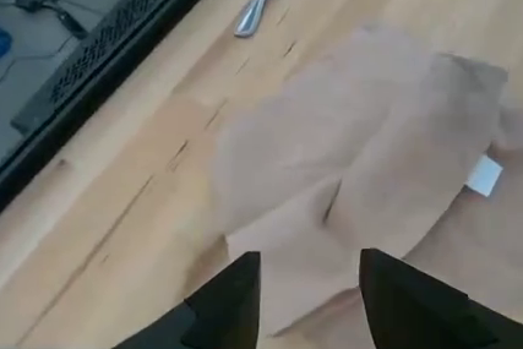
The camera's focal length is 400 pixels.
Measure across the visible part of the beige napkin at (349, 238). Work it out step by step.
Physical size ≈ 23.0 cm
Endpoints: (266, 333), (498, 68)
Size in the image = √((498 − 266)² + (333 − 68)²) = 352 px
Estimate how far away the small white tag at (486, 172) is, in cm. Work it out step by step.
Physical size ≈ 2.5 cm
Endpoints: (476, 191), (493, 160)
Size in the image = √((493 − 476)² + (191 − 160)²) = 35 px
Depth = focal length × physical size ÷ size in the image = 400 × 2.5 ÷ 35 = 28.6 cm
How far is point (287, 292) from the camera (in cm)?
26.4
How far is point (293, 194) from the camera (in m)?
0.295
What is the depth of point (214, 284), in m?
0.080
